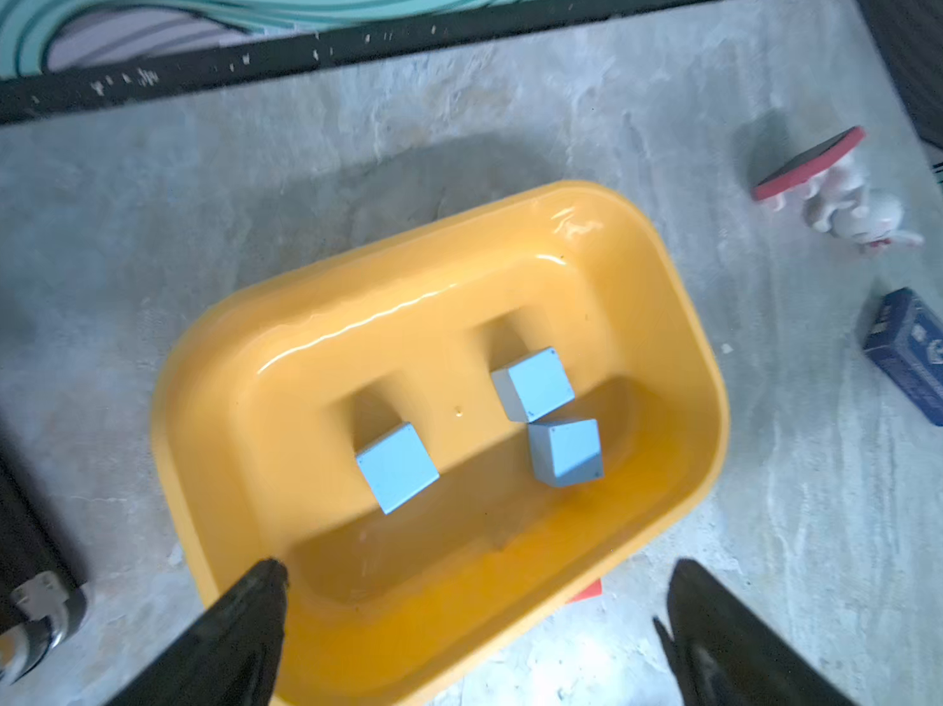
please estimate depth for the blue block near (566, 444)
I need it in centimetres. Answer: 23.1
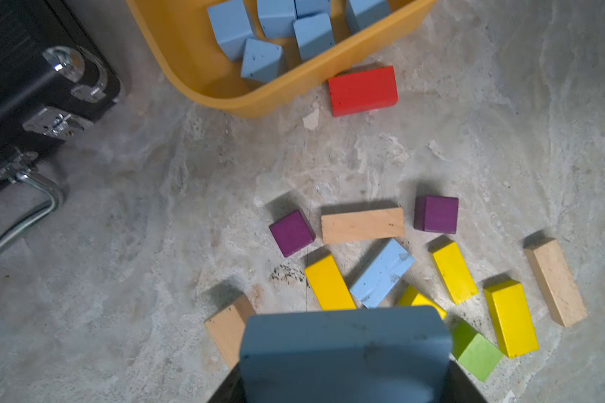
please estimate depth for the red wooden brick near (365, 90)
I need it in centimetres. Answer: 24.9
